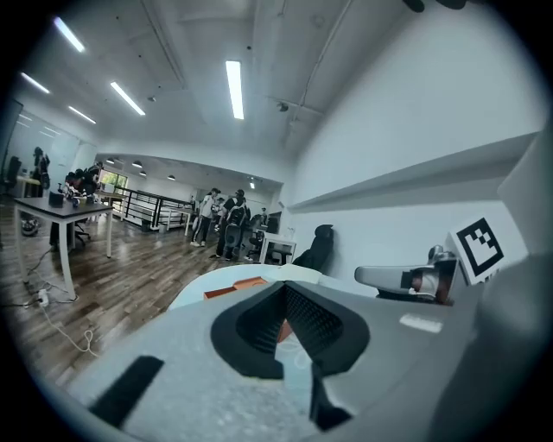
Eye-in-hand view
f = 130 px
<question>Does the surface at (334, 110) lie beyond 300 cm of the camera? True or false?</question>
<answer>False.</answer>
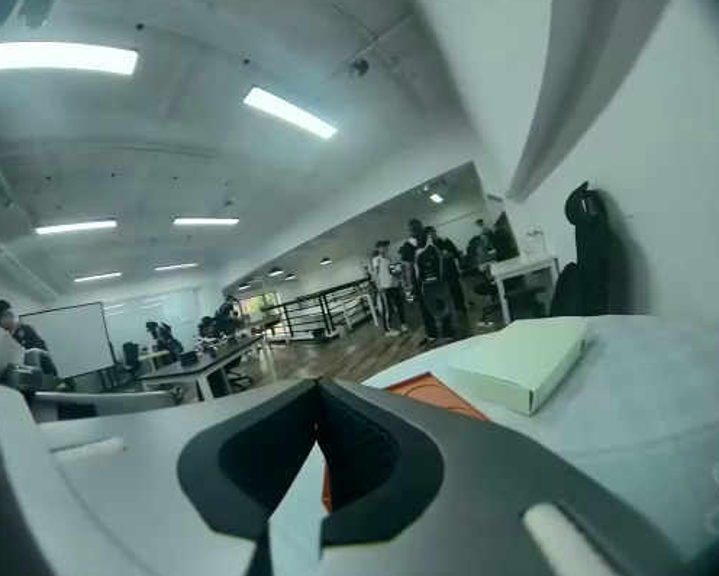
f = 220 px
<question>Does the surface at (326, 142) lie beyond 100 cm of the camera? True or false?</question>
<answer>True.</answer>
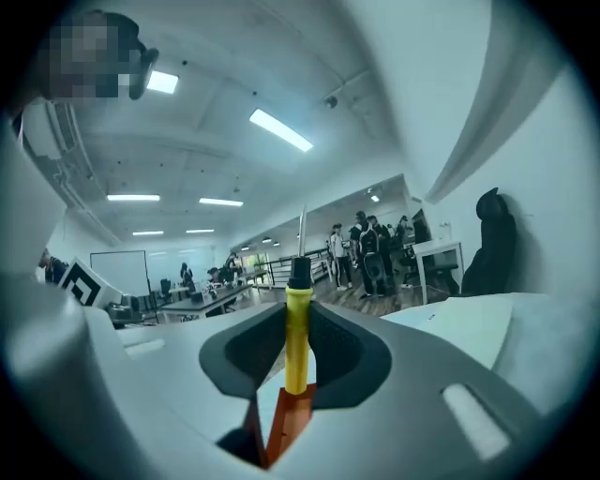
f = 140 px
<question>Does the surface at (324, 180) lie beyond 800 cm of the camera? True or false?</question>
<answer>False.</answer>
